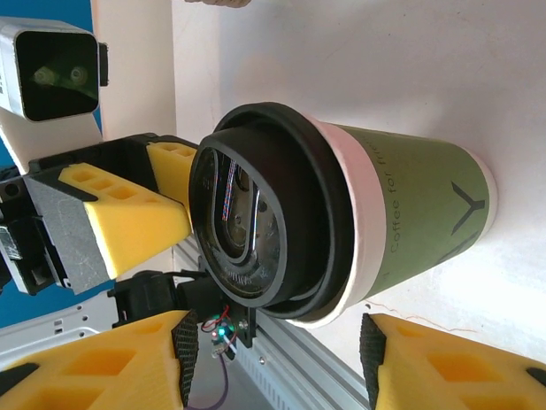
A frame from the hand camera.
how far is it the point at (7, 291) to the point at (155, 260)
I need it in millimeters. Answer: Looks like 272 millimeters.
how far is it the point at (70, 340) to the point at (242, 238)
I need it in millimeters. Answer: Looks like 382 millimeters.
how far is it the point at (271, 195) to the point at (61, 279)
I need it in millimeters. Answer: Looks like 134 millimeters.
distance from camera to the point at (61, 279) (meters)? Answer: The camera is 0.176 meters from the point at (61, 279).
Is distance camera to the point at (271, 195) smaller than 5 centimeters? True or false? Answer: False
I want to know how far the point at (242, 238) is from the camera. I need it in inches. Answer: I'd estimate 5.1 inches.
